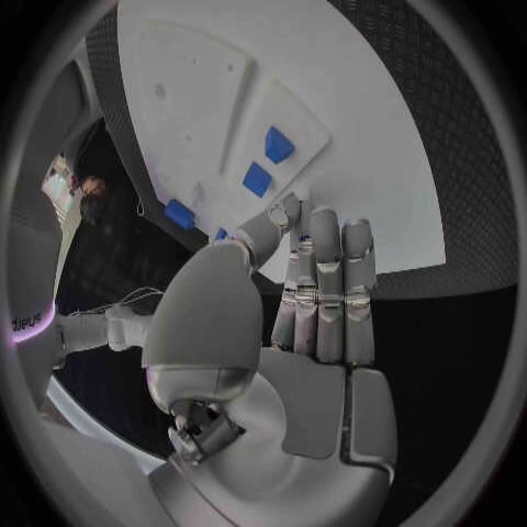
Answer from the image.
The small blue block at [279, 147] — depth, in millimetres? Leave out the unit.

93

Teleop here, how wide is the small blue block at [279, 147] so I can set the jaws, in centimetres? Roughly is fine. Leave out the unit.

2

